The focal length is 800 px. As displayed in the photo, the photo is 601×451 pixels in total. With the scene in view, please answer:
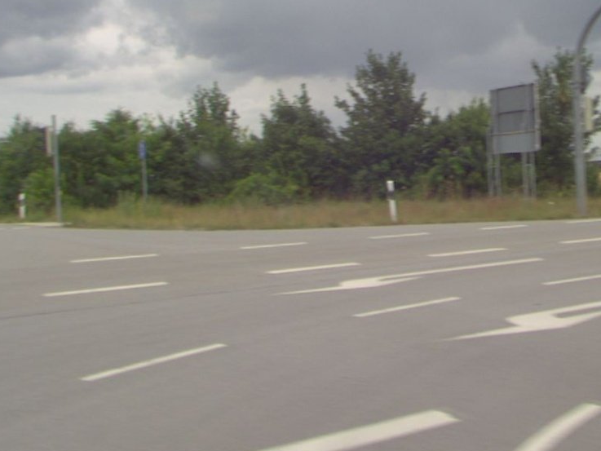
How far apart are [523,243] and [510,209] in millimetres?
7416

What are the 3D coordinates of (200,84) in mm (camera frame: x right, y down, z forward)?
(-4334, -5971, 35542)

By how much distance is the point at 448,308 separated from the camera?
8044mm

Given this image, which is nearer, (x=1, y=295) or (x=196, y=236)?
(x=1, y=295)

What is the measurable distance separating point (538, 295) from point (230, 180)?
26517 millimetres

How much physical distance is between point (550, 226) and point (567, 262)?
281 inches

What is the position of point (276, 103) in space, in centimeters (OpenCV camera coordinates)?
(-105, -525, 3603)

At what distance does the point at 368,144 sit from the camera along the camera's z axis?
109 ft

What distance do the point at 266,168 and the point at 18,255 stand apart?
20.6 metres

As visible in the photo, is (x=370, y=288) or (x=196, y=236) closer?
(x=370, y=288)

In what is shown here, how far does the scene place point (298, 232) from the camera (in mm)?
18624

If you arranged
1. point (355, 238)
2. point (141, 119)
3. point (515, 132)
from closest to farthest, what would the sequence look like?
point (355, 238), point (515, 132), point (141, 119)

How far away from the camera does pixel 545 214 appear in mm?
21106

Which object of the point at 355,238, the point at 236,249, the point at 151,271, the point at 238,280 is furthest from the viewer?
the point at 355,238

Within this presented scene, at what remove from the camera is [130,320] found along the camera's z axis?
26.7 feet

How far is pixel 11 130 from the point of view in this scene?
1743 inches

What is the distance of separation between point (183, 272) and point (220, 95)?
25.1 metres

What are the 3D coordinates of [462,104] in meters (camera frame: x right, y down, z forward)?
(7.07, -5.05, 34.04)

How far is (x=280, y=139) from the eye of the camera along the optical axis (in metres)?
35.7

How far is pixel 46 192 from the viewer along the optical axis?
34282 millimetres

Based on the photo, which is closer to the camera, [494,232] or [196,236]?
[494,232]

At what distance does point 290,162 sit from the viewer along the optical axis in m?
35.0

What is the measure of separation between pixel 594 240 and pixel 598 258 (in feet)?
9.70
